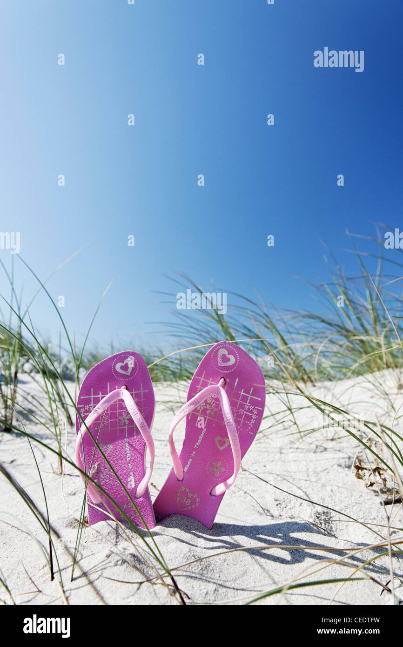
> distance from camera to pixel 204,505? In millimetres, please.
454 millimetres
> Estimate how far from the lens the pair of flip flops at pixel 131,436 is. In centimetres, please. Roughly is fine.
49 centimetres
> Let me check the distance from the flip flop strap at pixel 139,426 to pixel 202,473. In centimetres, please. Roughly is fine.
11 centimetres
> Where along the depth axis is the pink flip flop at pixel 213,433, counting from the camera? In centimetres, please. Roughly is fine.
49 centimetres
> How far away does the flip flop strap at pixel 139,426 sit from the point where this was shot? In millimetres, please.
428 millimetres
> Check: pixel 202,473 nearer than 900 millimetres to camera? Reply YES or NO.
YES
